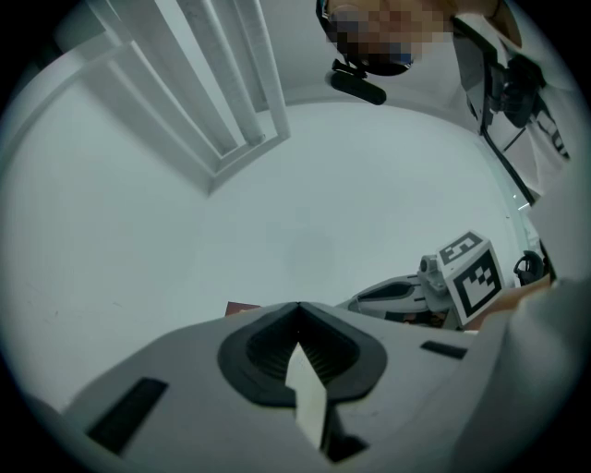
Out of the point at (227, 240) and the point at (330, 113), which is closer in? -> point at (227, 240)
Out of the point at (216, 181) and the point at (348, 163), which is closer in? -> point at (348, 163)
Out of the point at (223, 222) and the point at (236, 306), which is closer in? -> point at (236, 306)
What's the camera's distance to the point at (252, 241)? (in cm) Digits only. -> 57.3
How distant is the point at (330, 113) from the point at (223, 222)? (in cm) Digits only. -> 97.0
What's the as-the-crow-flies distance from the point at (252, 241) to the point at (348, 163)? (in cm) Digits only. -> 57.8
